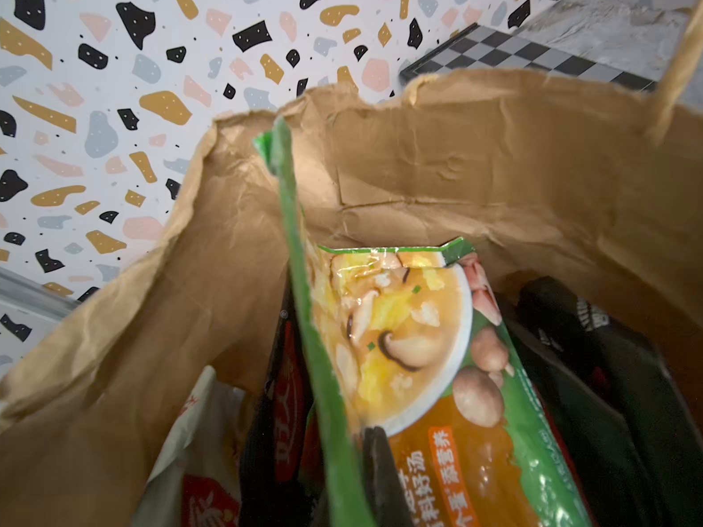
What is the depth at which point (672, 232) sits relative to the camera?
0.077m

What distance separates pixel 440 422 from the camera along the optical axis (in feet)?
0.338

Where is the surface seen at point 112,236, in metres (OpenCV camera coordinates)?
(-0.401, -0.042, 0.526)

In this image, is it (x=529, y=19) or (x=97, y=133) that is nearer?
(x=97, y=133)

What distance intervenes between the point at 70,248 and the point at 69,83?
240mm

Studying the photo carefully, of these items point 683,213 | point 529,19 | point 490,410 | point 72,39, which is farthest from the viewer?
point 529,19

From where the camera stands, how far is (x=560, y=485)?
0.300ft

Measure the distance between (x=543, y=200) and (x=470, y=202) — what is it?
0.028 meters

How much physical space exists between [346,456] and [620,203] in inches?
4.00

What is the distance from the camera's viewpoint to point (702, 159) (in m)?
0.064

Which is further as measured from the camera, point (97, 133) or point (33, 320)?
point (33, 320)

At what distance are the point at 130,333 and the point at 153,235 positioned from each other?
0.521 m

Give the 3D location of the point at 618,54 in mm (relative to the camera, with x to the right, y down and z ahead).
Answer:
(438, -320, 479)

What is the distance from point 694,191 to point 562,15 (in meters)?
0.743

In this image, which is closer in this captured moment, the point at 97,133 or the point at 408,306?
the point at 408,306

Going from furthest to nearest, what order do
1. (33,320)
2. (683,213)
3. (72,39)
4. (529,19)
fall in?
(529,19) > (33,320) > (72,39) > (683,213)

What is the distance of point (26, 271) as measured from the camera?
49.8cm

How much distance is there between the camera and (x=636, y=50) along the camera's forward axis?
46.9 centimetres

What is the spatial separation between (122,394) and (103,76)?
0.457 meters

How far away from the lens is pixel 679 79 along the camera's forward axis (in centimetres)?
6.1

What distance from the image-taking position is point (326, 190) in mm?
148

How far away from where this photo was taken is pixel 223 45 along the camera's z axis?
0.443 m

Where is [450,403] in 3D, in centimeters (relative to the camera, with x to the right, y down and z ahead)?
(3.6, 4.8, 10.6)
